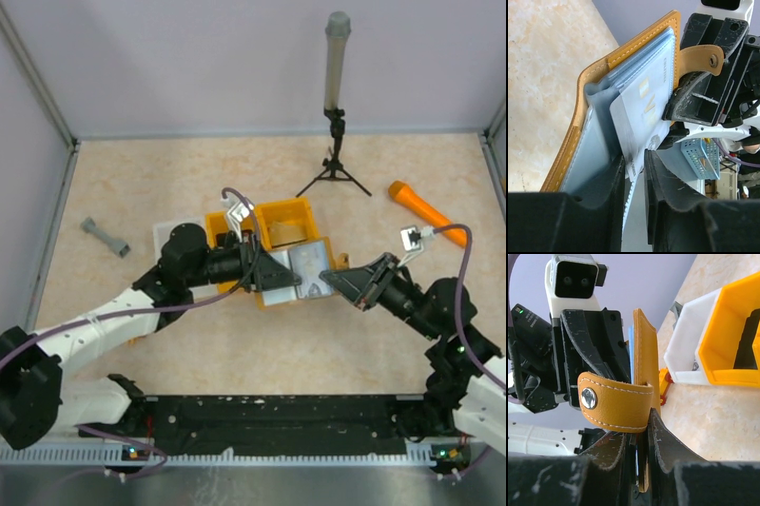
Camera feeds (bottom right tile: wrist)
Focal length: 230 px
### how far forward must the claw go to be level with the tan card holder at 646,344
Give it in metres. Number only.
0.018

